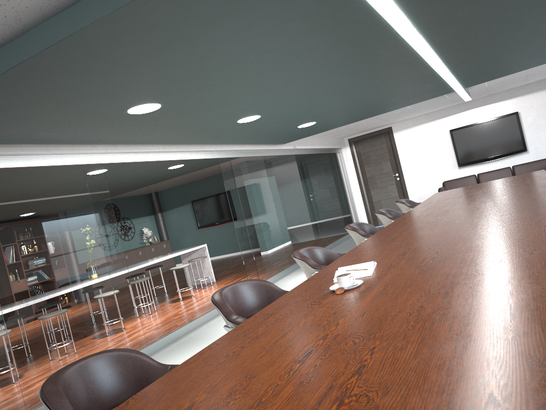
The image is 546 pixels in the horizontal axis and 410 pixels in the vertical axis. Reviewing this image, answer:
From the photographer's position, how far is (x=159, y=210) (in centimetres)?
1348

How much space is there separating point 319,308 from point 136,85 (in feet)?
6.22

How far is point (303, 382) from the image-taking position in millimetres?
1107

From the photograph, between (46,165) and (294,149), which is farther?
(294,149)

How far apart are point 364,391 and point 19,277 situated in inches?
130

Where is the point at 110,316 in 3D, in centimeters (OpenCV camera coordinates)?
(-144, 99, 420)

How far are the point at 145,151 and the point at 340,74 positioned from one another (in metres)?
2.21

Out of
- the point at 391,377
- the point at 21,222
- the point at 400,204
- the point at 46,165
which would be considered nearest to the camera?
the point at 391,377

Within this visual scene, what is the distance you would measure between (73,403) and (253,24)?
187cm

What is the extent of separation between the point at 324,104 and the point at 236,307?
3262 millimetres

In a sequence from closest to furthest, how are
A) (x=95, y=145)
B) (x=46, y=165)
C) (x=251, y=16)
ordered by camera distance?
(x=251, y=16)
(x=46, y=165)
(x=95, y=145)

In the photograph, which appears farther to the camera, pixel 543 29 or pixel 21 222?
pixel 543 29

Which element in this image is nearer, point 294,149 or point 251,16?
point 251,16

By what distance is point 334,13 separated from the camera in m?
2.53

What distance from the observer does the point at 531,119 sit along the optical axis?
930cm

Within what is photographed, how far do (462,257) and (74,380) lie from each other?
1.59 metres

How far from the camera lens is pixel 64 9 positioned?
2.03 m

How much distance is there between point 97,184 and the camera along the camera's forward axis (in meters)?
4.40

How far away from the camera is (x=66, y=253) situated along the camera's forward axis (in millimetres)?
3943

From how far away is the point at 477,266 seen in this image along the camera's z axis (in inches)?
71.4

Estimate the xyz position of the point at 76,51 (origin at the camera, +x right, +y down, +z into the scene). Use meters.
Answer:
(-0.91, -0.71, 2.20)

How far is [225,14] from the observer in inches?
86.6

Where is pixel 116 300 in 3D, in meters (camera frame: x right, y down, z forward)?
(-1.43, 0.87, 4.31)
